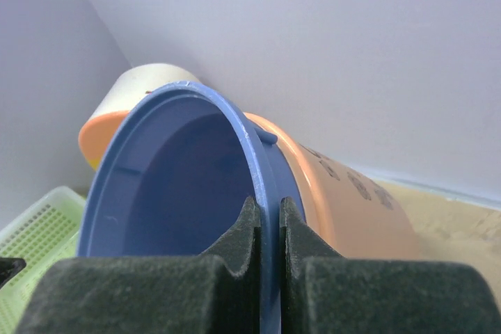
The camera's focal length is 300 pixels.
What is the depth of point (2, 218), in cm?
60.8
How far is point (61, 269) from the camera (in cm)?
3.4
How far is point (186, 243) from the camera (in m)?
0.252
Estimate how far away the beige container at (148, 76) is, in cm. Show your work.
Real size ≈ 22.8 cm
Edges: (80, 145), (174, 66)
Size in the image = sqrt((174 - 80)^2 + (145 - 66)^2) = 123 px
Depth = focal length * real size / size in the image = 300 * 22.8 / 123 = 55.6 cm
